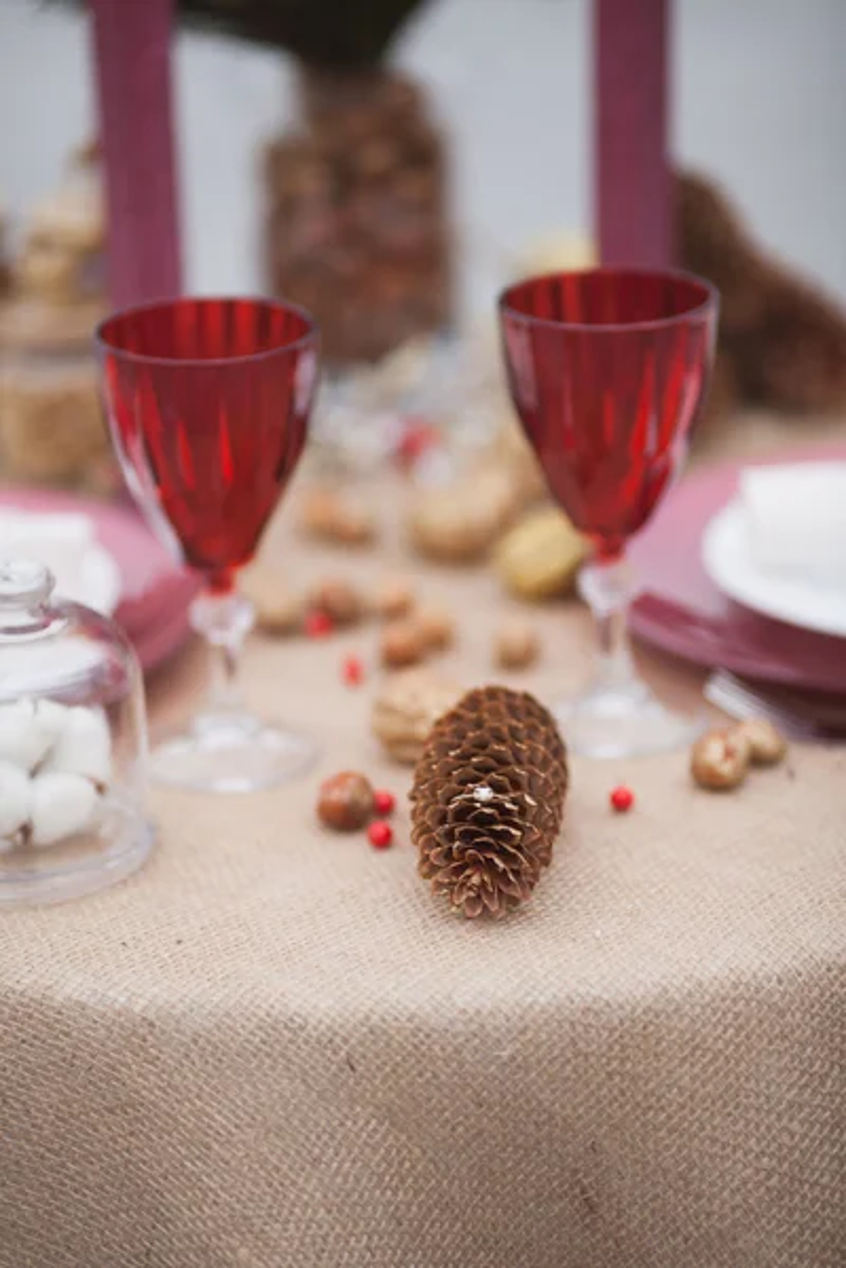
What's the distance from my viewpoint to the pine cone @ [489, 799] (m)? about 0.856 meters
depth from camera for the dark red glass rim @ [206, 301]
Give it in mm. about 977 millimeters
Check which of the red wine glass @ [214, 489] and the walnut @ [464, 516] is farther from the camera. the walnut
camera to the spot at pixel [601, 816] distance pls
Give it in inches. about 36.3 inches
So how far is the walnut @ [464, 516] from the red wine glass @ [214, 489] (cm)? about 23.8 centimeters
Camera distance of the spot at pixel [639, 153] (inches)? about 48.6 inches
